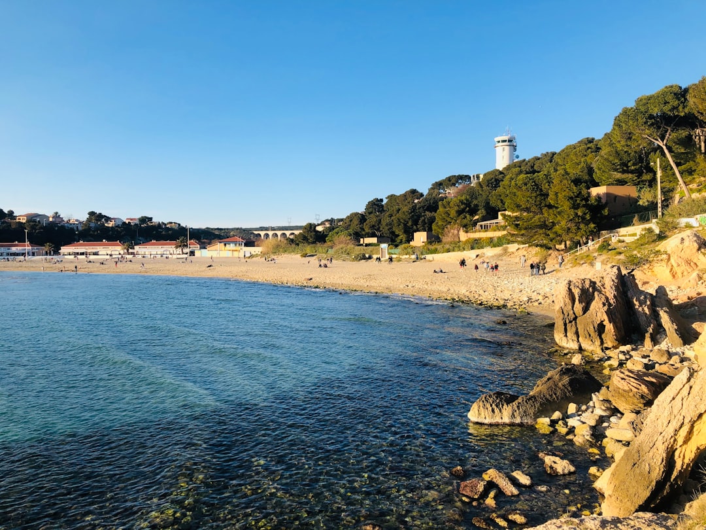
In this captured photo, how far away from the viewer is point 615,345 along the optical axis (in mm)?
18203

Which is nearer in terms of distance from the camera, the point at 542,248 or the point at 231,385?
the point at 231,385

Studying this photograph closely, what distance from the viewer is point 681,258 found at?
80.7ft

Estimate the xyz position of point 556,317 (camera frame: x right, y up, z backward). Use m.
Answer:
(9.17, -2.34, -20.09)

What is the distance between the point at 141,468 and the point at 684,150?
54725 mm

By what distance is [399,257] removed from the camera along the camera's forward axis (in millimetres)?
69000

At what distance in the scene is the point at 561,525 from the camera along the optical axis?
244 inches

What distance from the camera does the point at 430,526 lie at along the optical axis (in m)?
7.82

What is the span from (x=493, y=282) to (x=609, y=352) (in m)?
21.6

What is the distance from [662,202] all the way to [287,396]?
44872 mm

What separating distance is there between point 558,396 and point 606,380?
131 inches

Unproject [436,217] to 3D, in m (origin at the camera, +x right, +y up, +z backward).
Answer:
(14.55, 8.27, -77.94)

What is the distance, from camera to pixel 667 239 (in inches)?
1209

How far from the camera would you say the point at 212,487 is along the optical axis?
9.25 meters

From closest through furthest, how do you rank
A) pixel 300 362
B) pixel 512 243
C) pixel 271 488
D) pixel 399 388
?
pixel 271 488, pixel 399 388, pixel 300 362, pixel 512 243

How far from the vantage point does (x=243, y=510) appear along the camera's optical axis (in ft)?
27.7

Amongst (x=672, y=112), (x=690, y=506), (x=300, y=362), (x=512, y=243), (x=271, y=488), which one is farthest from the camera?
(x=512, y=243)

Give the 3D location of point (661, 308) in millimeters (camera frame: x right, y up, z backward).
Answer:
(12687, -1789, -18375)

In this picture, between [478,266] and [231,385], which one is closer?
[231,385]

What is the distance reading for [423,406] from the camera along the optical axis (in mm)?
13484

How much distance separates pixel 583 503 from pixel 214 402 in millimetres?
10638

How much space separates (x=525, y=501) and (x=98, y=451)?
32.4 ft

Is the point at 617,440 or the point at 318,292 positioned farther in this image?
the point at 318,292
